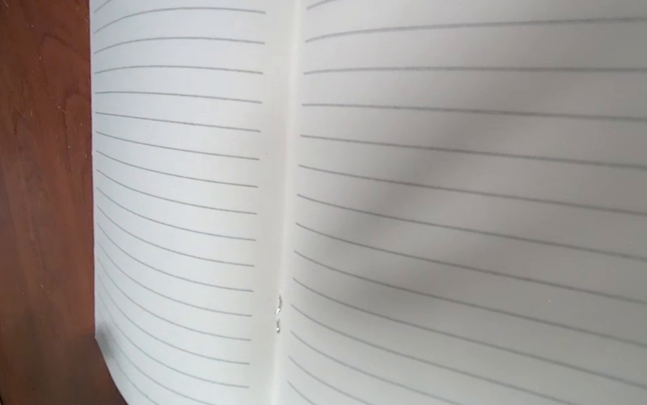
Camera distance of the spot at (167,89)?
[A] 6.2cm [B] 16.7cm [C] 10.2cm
B
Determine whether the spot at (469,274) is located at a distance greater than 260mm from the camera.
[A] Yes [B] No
B
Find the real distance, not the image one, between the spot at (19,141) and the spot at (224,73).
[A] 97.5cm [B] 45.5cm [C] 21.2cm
C
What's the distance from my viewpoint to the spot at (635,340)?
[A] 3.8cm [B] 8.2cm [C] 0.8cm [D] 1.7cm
B
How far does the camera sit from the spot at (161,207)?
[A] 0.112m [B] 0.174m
B
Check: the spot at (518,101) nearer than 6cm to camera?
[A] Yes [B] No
B
